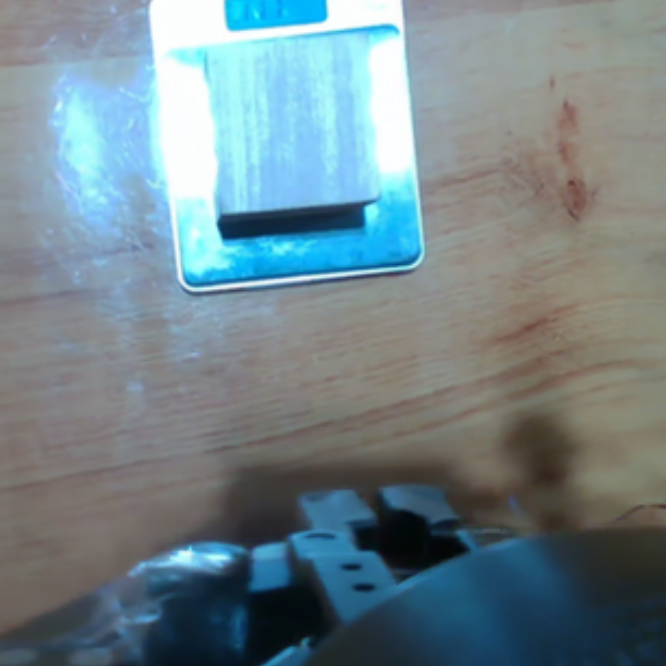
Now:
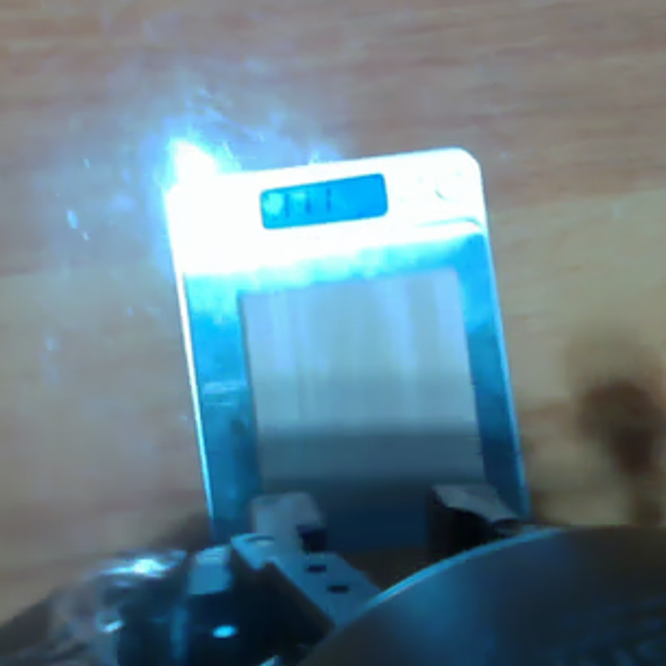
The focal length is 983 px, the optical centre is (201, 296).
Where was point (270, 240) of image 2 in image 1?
[232, 40]
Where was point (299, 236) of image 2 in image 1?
[255, 37]
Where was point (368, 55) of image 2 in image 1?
out of view
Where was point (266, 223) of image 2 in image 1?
[229, 25]
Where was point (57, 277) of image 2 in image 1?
[59, 68]
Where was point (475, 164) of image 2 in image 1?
out of view
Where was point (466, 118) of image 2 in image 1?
out of view
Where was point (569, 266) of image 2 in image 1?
[469, 70]
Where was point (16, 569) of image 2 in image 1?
[21, 300]
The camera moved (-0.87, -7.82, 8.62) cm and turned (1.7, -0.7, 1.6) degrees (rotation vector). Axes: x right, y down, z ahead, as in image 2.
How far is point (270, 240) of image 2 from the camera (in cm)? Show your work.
In image 1: (232, 40)
Lens distortion: small
Corrected for the turn = (232, 40) rotated by (-1.7, 0.7, -1.6) degrees = (237, 70)
Disparity in y = 70 - 240 = -170 px
Pixels from centre = 70 - 296 = -226 px
Depth = (focal length * move down - pixels from centre * move ahead) / disparity = (983 * (-7.82) - (-226) * 8.62) / (-170) = (-7687.06 - (-1948.12)) / (-170) = -5738.94 / (-170) = 33.8 cm
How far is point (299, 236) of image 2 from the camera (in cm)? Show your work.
In image 1: (255, 37)
Lens distortion: small
Corrected for the turn = (255, 37) rotated by (-1.7, 0.7, -1.6) degrees = (260, 66)
Disparity in y = 66 - 236 = -170 px
Pixels from centre = 66 - 296 = -230 px
Depth = (focal length * move down - pixels from centre * move ahead) / disparity = (983 * (-7.82) - (-230) * 8.62) / (-170) = (-7687.06 - (-1982.6)) / (-170) = -5704.46 / (-170) = 33.6 cm
